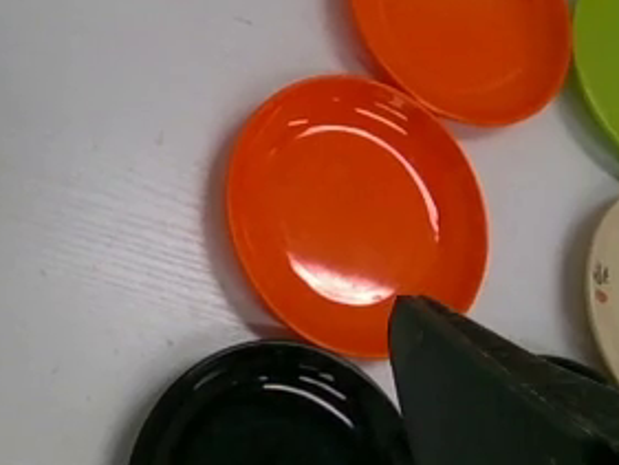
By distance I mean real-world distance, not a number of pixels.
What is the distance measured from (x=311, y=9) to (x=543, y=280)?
0.652 ft

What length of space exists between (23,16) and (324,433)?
25.0cm

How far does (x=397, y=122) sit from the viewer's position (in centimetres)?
47.9

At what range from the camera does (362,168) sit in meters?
0.47

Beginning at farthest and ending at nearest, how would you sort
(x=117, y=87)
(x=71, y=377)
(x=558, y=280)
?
(x=558, y=280) > (x=117, y=87) > (x=71, y=377)

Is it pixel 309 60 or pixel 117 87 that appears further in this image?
pixel 309 60

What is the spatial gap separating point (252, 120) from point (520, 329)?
188 millimetres

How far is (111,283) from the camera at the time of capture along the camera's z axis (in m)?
0.40

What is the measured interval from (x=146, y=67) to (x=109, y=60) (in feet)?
0.06

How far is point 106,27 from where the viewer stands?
0.43m

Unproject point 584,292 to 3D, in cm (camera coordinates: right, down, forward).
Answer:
(15.2, 3.3, 51.6)

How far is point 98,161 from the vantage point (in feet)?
1.34

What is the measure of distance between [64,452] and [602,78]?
0.39 metres

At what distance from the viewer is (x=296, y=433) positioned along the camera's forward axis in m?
0.41

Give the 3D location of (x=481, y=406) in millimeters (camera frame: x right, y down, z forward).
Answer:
(21, 22, 115)

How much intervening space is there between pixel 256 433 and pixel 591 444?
32.8 cm

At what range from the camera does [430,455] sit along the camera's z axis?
0.13 m

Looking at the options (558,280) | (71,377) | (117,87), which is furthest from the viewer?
(558,280)

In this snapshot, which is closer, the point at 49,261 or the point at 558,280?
the point at 49,261

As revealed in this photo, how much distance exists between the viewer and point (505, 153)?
0.52 metres

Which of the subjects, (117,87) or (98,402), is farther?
(117,87)

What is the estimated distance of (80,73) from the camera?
0.41m

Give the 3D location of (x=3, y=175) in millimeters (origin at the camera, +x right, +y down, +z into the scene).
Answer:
(-142, -27, 385)
